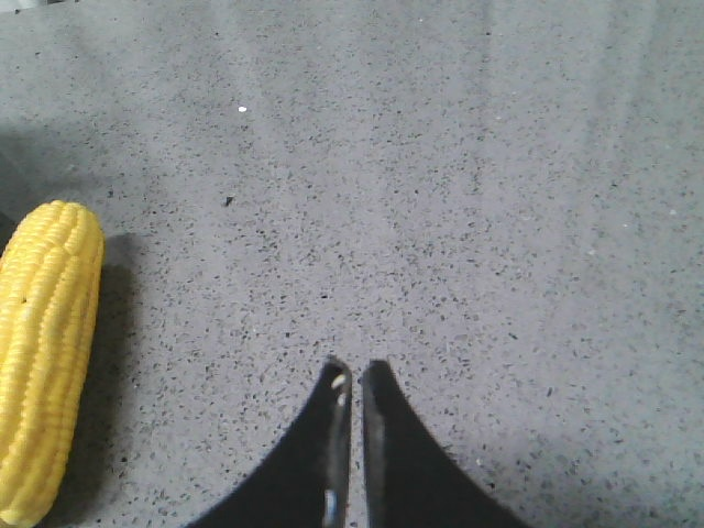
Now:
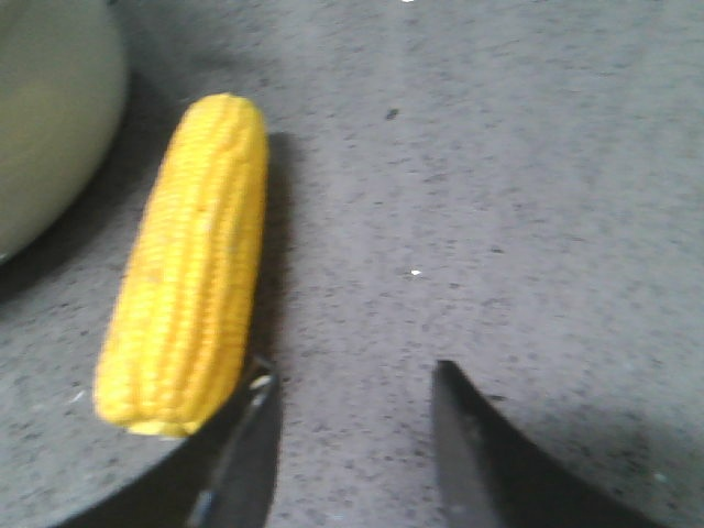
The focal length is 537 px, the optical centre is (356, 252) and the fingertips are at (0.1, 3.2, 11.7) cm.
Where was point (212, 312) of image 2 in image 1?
[30, 395]
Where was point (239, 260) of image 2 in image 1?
[63, 344]
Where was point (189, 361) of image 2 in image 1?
[3, 444]
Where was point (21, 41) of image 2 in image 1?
out of view
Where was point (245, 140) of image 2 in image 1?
[74, 236]
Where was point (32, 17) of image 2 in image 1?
out of view
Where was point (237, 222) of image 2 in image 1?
[61, 309]
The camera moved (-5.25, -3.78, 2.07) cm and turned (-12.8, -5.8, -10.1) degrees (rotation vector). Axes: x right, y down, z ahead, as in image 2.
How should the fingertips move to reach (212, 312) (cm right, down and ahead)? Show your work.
In image 1: (30, 395)
Lens distortion: small
Without the rotation = (30, 395) rotated by (12.8, 5.8, 10.1) degrees = (98, 218)
Parallax in x = 98 - 212 = -114 px
Pixels from centre = 98 - 356 = -258 px
Depth = (focal length * move right - pixels from centre * move ahead) / parallax = (537 * (-5.25) - (-258) * 2.07) / (-114) = (-2819.25 - (-534.06)) / (-114) = -2285.19 / (-114) = 20.0 cm
Right of the camera = (x - centre x) * depth / focal length = (212 - 356) * 20.0 / 537 = -5.4 cm
Down from the camera = (y - centre y) * depth / focal length = (312 - 252) * 20.0 / 537 = 2.2 cm
From the fingertips = (right, down, depth) - fingertips = (-5.4, 2.2, 20.0) - (0.1, 3.2, 11.7) = (-5.5, -1.0, 8.3) cm
If I closed now, would that point be between the fingertips? no
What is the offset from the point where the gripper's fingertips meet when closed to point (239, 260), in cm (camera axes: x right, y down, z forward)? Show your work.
In image 1: (63, 344)
Lens distortion: small
Without the rotation = (63, 344) rotated by (12.8, 5.8, 10.1) degrees = (130, 177)
Parallax in x = 130 - 239 = -109 px
Pixels from centre = 130 - 356 = -226 px
Depth = (focal length * move right - pixels from centre * move ahead) / parallax = (537 * (-5.25) - (-226) * 2.07) / (-109) = (-2819.25 - (-467.82)) / (-109) = -2351.43 / (-109) = 21.6 cm
Right of the camera = (x - centre x) * depth / focal length = (239 - 356) * 21.6 / 537 = -4.7 cm
Down from the camera = (y - centre y) * depth / focal length = (260 - 252) * 21.6 / 537 = 0.3 cm
From the fingertips = (right, down, depth) - fingertips = (-4.7, 0.3, 21.6) - (0.1, 3.2, 11.7) = (-4.8, -2.9, 9.9) cm
If I closed now, would that point be between the fingertips? no
